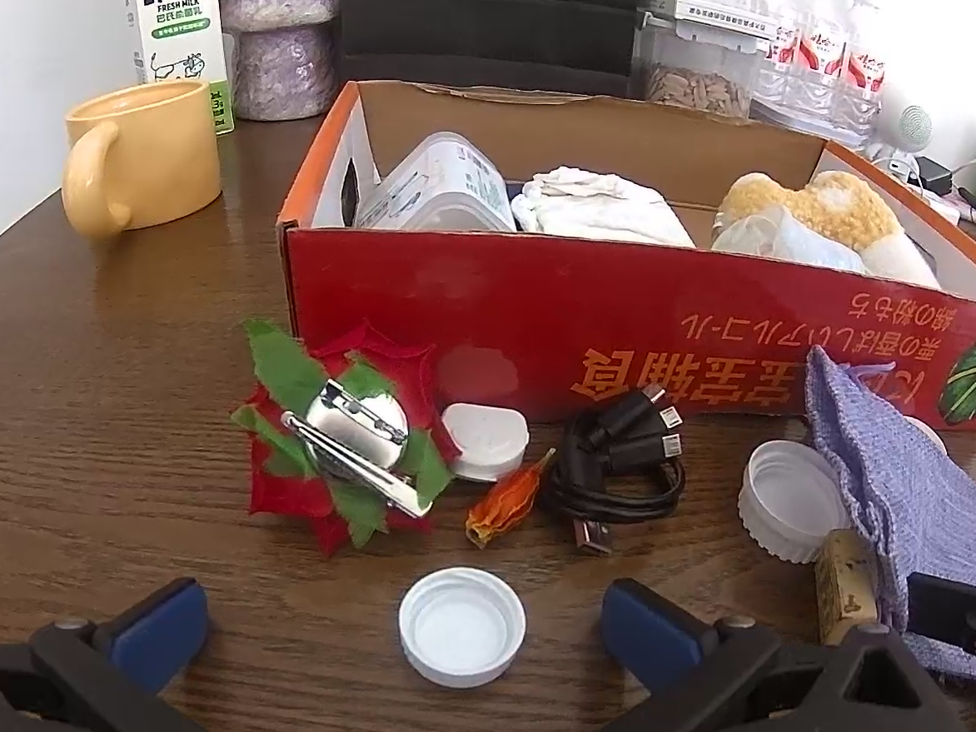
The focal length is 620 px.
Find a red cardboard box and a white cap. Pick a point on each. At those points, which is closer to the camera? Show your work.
Red cardboard box: pixel (545, 327), depth ≈ 17.6 cm
White cap: pixel (462, 620), depth ≈ 14.6 cm
Comparison: 14.6 < 17.6
Closer: white cap
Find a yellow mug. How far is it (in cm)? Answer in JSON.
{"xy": [143, 161], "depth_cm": 31.0}
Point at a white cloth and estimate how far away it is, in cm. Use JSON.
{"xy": [578, 203], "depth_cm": 23.1}
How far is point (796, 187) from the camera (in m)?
0.348
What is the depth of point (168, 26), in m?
0.408
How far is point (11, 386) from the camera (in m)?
0.227
